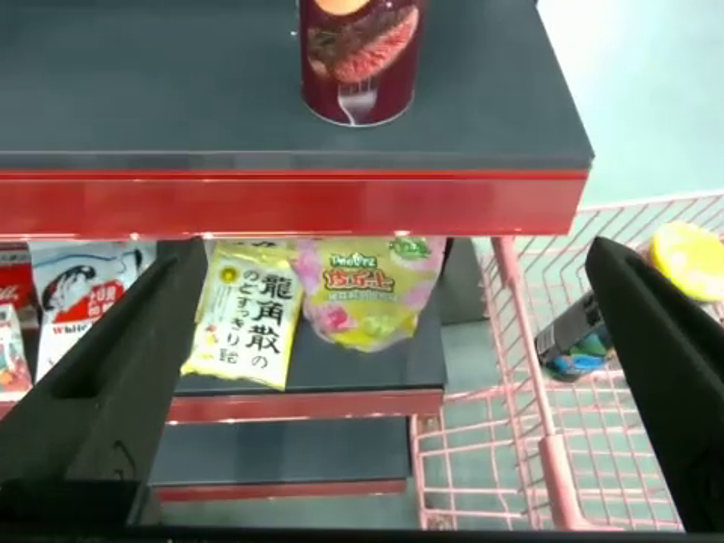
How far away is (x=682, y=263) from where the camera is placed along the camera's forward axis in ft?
1.270

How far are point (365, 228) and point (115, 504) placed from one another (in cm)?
22.3

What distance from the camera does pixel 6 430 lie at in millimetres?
71

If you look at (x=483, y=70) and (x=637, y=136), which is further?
(x=637, y=136)

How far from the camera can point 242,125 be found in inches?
10.47

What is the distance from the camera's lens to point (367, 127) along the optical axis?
266 mm

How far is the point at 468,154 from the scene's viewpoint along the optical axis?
26.1 centimetres

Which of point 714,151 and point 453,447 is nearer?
point 453,447

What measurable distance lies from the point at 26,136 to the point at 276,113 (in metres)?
0.130

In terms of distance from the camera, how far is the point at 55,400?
0.251 feet

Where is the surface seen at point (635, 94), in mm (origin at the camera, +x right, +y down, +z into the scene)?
(1022, -662, 1872)

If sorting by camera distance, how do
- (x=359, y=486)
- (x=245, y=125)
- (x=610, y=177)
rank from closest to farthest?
(x=245, y=125), (x=359, y=486), (x=610, y=177)

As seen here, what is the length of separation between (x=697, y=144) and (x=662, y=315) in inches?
81.10

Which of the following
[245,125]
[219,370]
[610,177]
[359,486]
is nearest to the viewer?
[245,125]

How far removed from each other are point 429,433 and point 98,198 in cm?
86.8

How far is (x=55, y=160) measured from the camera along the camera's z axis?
249 millimetres

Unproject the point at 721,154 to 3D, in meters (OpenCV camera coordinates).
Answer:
(1.249, -0.406, 1.746)

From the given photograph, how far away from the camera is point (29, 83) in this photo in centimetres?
28.1

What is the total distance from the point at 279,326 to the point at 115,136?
41.0 cm

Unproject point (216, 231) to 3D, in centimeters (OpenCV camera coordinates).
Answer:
(-7.9, -2.2, 27.0)

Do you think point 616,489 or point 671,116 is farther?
point 671,116

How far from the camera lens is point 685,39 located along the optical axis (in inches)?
79.89

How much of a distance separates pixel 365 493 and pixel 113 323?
3.387 ft
